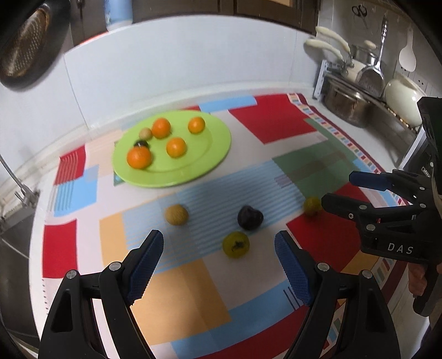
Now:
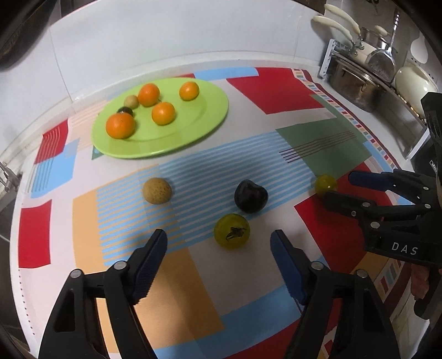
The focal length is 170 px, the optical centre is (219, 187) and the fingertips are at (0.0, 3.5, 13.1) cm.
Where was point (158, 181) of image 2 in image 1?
[177, 207]
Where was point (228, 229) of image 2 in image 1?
[233, 243]
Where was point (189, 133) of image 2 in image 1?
[199, 166]
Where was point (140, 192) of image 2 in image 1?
[162, 216]
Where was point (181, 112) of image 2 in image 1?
[190, 145]
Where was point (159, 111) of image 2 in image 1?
[173, 146]
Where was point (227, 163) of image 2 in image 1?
[231, 191]
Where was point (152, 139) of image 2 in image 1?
[168, 171]
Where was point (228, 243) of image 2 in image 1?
[233, 253]
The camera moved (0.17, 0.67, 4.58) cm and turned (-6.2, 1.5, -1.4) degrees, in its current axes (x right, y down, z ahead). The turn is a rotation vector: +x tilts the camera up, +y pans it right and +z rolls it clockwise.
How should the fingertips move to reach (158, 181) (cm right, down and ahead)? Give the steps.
In image 1: (177, 207)
Lens distortion: too large to triangulate
Depth by eye: about 14.7 cm
Right of the camera: about -5.5 cm
Down from the camera: about -0.6 cm
From the fingertips = (right, down, depth) - fingertips = (-5.5, -0.6, 14.7) - (0.0, 3.5, 13.1) = (-5.5, -4.1, 1.6) cm
Would closing now pinch that exact spot? no
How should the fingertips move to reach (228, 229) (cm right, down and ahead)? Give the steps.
In image 1: (233, 243)
Lens distortion: small
With the camera's turn undone = (233, 243) rotated by (6.2, -1.5, 1.4) degrees = (227, 223)
Disparity in y = 223 - 229 = -6 px, too small to triangulate
Depth by eye: about 12.3 cm
Right of the camera = (x - centre x) * depth / focal length = (228 - 219) * 12.3 / 170 = 0.7 cm
Down from the camera = (y - centre y) * depth / focal length = (229 - 187) * 12.3 / 170 = 3.0 cm
From the fingertips = (right, down, depth) - fingertips = (0.7, 3.0, 12.3) - (0.0, 3.5, 13.1) = (0.7, -0.5, -0.8) cm
Would closing now pinch that exact spot? yes
